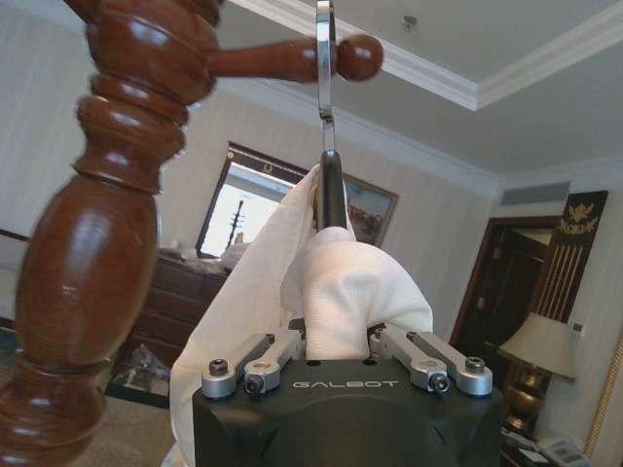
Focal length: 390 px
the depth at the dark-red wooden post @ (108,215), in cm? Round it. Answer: 26
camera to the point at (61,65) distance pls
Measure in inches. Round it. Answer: 116
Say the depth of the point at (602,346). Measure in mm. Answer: 2259
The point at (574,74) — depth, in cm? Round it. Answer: 190
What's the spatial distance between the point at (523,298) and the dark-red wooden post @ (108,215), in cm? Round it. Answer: 384
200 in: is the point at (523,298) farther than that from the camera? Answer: no
